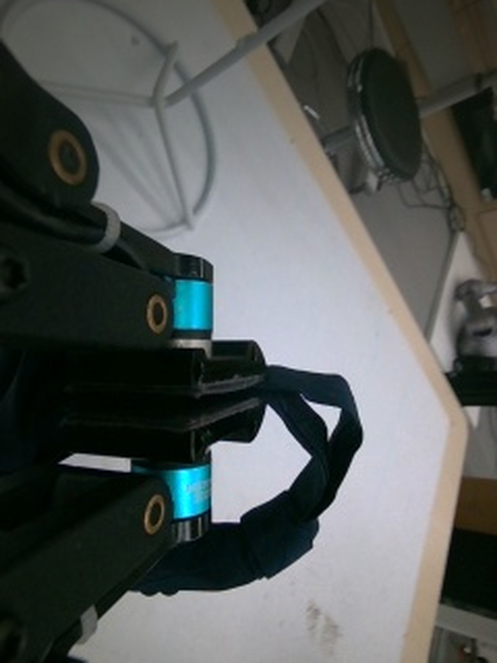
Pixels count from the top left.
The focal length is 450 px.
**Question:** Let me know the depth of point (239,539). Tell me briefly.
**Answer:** Depth: 11.2 cm.

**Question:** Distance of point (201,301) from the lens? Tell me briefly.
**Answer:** Close to 9.1 cm.

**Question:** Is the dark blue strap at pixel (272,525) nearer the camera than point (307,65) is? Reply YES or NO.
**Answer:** YES

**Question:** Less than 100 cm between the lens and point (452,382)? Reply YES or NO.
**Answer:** NO

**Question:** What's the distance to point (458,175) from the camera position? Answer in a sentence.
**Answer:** It's 252.1 cm away.

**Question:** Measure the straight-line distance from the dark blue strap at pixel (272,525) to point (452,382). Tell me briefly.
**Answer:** approx 141.7 cm

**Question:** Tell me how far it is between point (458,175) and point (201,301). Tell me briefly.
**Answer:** 283.8 cm

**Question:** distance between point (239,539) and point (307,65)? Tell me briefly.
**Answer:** Approximately 187.9 cm.

